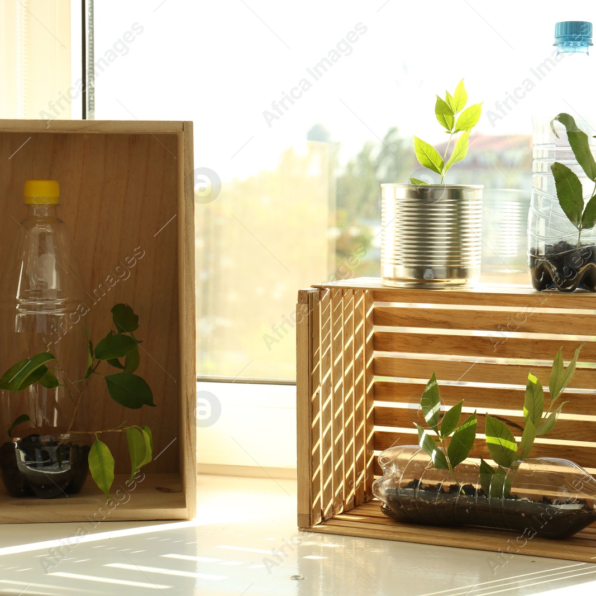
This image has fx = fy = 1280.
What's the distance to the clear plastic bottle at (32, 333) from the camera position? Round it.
1.4 m

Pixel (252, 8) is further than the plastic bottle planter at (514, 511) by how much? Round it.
0.2 m

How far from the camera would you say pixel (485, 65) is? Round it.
1.4 m

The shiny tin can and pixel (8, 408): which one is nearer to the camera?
the shiny tin can

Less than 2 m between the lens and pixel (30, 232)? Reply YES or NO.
YES

